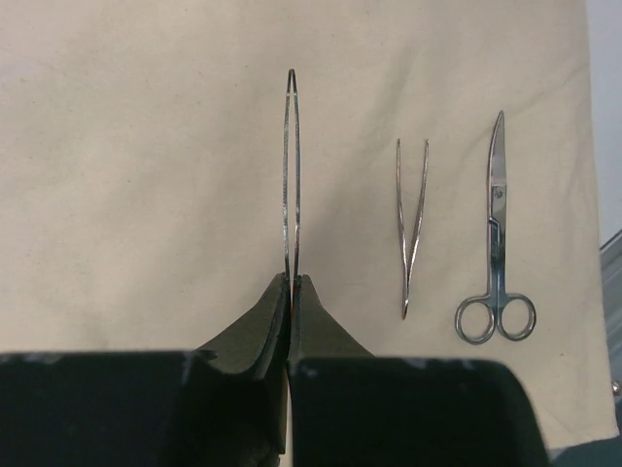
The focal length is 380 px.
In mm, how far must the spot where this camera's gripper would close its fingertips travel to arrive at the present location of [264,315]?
51

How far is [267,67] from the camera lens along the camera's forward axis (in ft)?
0.676

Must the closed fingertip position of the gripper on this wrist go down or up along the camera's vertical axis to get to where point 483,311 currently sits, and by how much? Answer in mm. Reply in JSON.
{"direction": "down", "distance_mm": 27}

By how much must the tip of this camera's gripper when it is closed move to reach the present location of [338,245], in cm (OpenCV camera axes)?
(2.2, -1.3, 6.7)

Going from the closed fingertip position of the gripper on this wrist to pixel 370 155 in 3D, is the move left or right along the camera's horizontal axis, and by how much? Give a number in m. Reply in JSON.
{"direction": "right", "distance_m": 0.040}

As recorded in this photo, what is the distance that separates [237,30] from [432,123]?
0.119 m

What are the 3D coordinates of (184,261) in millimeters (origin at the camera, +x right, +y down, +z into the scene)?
(-68, 13, 207)

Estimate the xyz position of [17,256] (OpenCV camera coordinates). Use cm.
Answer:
(-15.3, 1.0, 19.8)

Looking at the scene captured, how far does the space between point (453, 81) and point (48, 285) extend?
25.0 cm

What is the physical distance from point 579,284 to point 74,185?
0.299 meters

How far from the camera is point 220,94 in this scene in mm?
204

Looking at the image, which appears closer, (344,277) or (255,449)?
(255,449)

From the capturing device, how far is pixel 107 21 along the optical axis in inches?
7.72

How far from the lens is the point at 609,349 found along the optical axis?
0.804 feet

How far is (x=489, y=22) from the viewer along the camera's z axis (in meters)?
0.219

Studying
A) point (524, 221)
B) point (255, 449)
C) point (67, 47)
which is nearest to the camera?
point (255, 449)

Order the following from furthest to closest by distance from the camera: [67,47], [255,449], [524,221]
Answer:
[524,221]
[67,47]
[255,449]

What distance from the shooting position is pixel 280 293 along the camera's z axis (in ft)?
0.389

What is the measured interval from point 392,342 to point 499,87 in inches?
6.38

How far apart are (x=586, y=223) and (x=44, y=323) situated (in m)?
0.319

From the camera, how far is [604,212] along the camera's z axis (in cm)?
23.8

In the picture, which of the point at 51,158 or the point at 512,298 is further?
the point at 512,298

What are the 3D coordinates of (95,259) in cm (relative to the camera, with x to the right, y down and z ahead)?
(-11.4, 1.1, 20.3)

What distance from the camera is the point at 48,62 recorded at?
7.65 inches

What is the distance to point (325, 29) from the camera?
20.8cm
